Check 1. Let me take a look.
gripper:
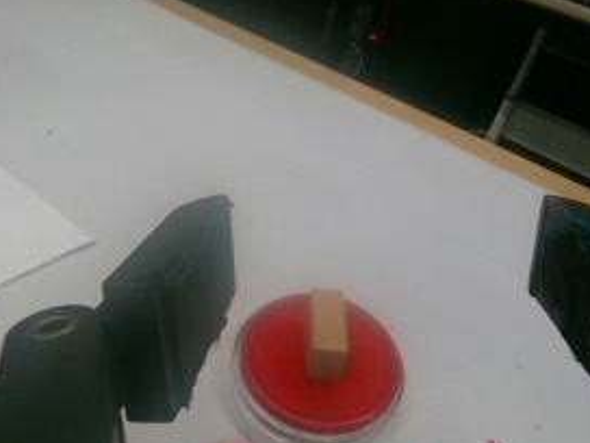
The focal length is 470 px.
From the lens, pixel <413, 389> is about twenty-three centimetres away.
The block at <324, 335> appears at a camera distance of twenty centimetres.
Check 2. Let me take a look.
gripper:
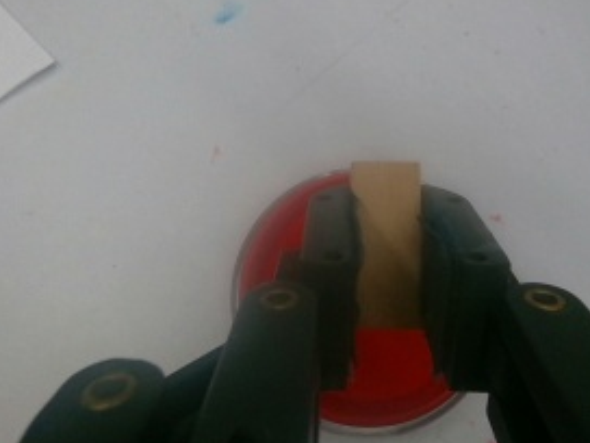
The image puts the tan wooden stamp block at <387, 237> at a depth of ten centimetres.
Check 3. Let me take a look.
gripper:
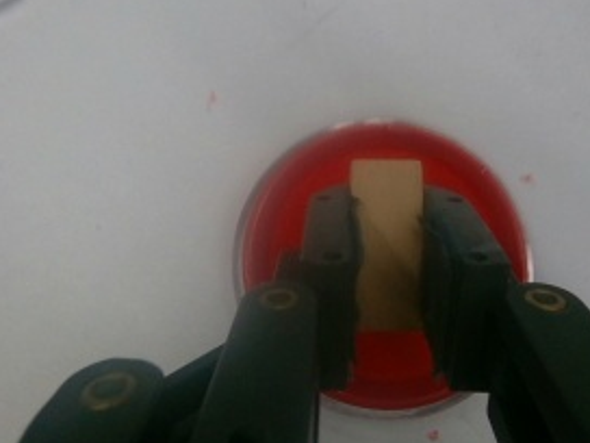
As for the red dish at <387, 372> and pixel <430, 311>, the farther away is the red dish at <387, 372>.
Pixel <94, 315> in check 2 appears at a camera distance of sixteen centimetres.
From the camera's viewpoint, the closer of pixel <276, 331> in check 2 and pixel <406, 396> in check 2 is pixel <276, 331> in check 2.
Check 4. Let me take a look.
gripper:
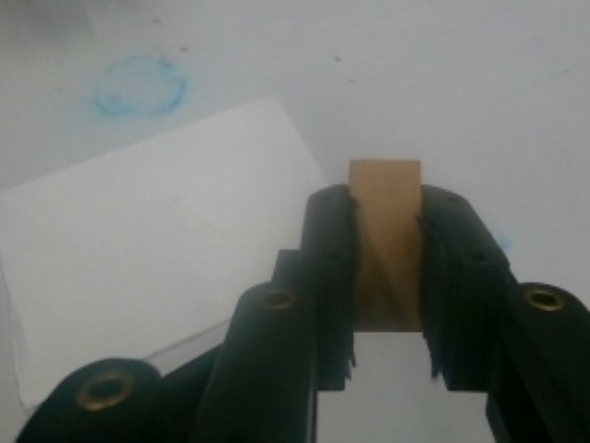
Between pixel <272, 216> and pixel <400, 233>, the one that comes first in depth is pixel <400, 233>.
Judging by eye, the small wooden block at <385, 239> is ten centimetres from the camera.
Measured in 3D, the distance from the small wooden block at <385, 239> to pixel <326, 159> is fifteen centimetres.
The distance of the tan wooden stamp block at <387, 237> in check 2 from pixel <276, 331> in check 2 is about four centimetres.
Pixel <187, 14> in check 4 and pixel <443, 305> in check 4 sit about twenty-seven centimetres from each other.
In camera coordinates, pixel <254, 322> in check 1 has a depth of twenty-three centimetres.
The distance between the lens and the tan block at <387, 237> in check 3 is ten centimetres.
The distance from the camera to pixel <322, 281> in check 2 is eight centimetres.
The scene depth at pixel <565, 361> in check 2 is six centimetres.
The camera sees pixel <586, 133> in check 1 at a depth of one hundred forty-four centimetres.
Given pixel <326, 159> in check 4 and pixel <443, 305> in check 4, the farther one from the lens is pixel <326, 159> in check 4.
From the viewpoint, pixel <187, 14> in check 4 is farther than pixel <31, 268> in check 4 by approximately seven centimetres.
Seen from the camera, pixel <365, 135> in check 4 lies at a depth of twenty-five centimetres.
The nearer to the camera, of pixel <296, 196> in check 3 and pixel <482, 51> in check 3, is pixel <296, 196> in check 3.
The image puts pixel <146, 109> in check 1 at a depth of forty centimetres.
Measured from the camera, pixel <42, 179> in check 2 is seventeen centimetres away.
